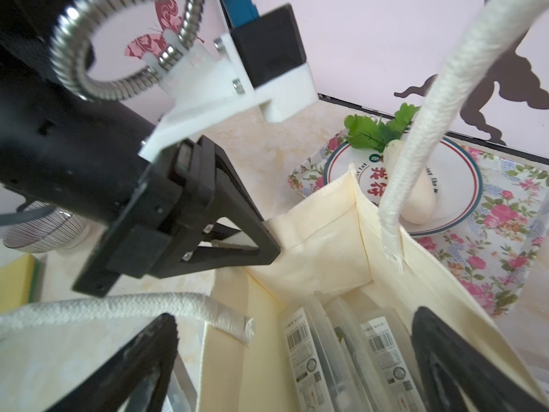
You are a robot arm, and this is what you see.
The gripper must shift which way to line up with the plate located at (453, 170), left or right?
For the plate located at (453, 170), it's right.

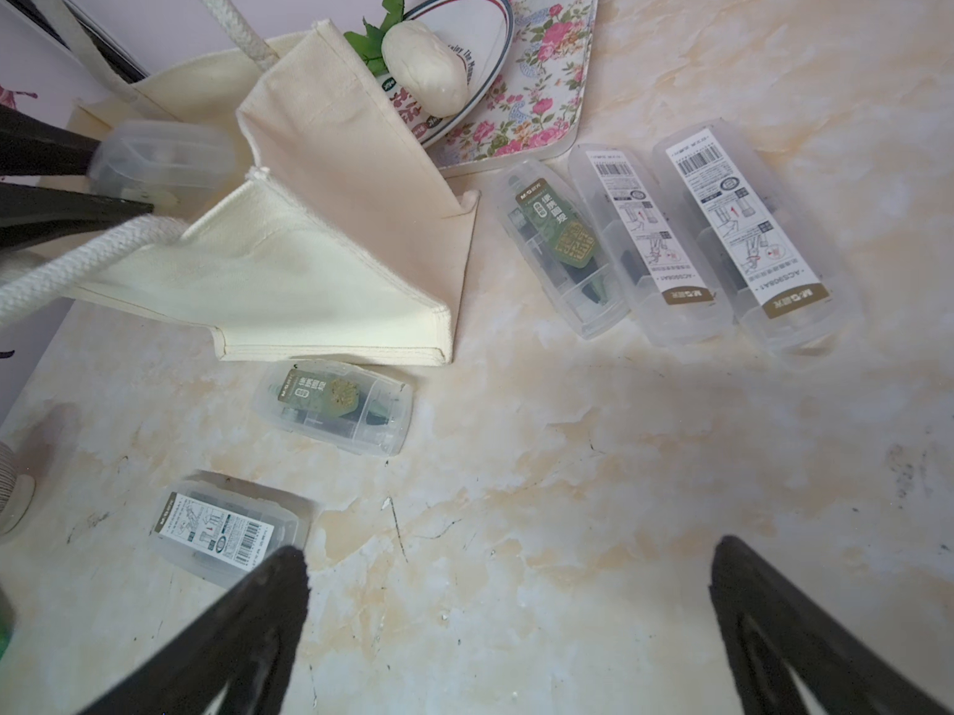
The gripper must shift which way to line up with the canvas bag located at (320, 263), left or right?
For the canvas bag located at (320, 263), it's left.

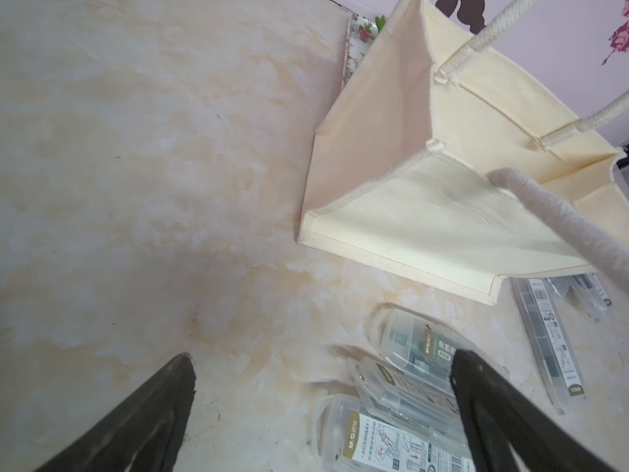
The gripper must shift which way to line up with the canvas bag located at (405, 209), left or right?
For the canvas bag located at (405, 209), it's right.

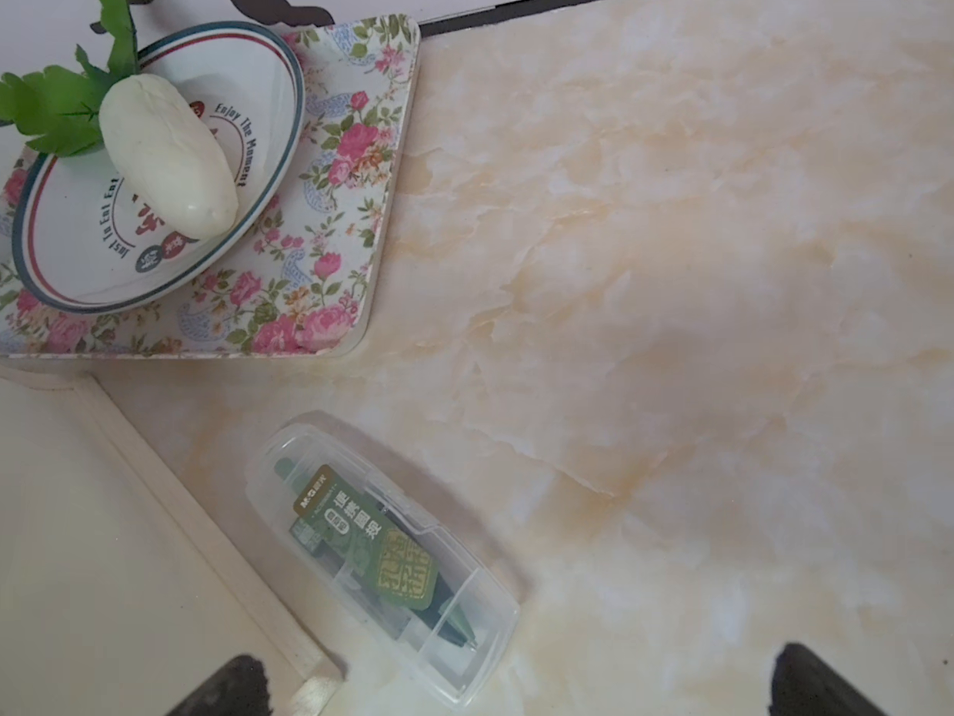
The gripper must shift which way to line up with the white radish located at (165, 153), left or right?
For the white radish located at (165, 153), it's left.

